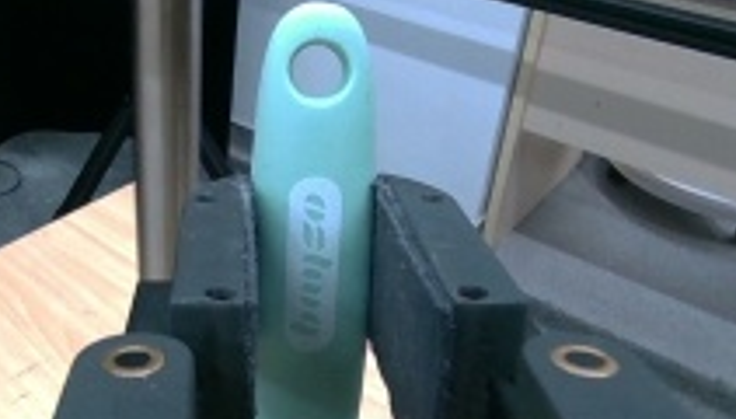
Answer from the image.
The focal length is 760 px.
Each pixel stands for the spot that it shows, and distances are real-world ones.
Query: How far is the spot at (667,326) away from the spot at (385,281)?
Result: 1.68 m
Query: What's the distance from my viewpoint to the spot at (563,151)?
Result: 1.99 m
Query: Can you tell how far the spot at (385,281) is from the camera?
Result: 0.10 m
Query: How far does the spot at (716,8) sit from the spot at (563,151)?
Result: 0.72 m
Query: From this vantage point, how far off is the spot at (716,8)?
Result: 1.30 m
